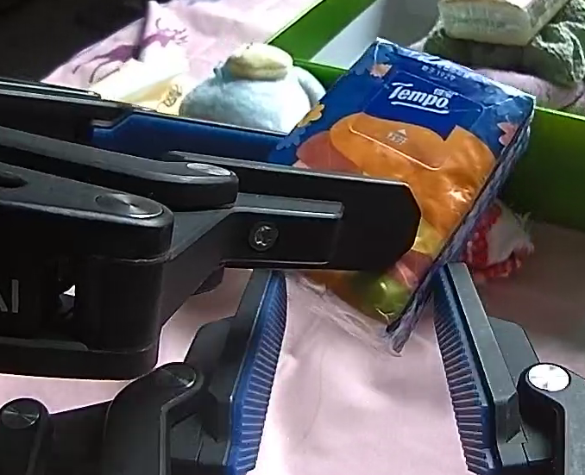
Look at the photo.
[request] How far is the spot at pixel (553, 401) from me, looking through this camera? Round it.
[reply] Roughly 7 cm.
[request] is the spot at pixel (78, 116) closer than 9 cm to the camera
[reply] nope
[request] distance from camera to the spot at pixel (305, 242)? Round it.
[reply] It's about 9 cm away.
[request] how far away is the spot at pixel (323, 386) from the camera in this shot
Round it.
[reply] Around 22 cm.
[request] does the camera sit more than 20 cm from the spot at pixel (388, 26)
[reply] yep
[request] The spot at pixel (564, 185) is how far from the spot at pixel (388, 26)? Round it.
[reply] It comes to 24 cm.
